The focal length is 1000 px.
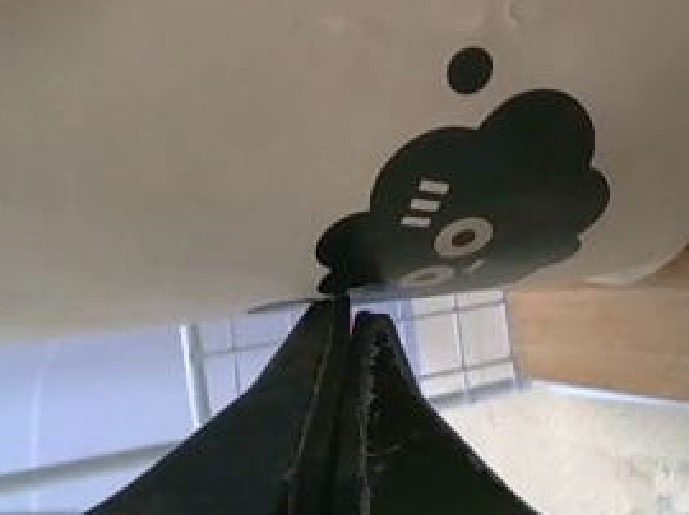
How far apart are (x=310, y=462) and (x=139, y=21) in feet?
0.16

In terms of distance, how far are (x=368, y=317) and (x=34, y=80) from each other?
5.4 centimetres

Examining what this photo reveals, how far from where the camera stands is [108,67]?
0.10 metres

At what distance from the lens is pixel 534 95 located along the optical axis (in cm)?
11.6

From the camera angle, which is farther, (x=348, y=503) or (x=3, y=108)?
(x=3, y=108)

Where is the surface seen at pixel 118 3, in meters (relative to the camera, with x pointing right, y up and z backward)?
(-0.023, 0.026, -0.101)

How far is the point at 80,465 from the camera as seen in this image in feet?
1.06

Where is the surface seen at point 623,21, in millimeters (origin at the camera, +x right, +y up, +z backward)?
(34, 28, -116)

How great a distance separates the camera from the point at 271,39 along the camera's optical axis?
0.347 ft

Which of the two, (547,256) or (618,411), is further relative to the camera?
(618,411)

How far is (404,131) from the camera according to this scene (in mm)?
114

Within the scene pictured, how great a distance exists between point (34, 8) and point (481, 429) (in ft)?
0.68

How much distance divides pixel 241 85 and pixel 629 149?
0.05 metres

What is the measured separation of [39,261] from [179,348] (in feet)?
0.72

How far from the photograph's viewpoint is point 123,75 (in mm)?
103

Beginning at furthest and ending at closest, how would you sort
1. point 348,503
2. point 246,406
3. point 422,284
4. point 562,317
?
point 562,317
point 422,284
point 246,406
point 348,503

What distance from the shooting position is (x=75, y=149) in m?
0.10

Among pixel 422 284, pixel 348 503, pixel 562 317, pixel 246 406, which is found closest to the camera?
pixel 348 503

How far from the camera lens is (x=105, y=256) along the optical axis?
11.4 centimetres

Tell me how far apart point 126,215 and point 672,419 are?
0.13m

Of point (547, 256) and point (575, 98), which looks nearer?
point (575, 98)

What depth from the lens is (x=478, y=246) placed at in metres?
0.13

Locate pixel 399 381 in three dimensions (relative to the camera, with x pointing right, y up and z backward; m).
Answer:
(0.006, -0.013, -0.109)
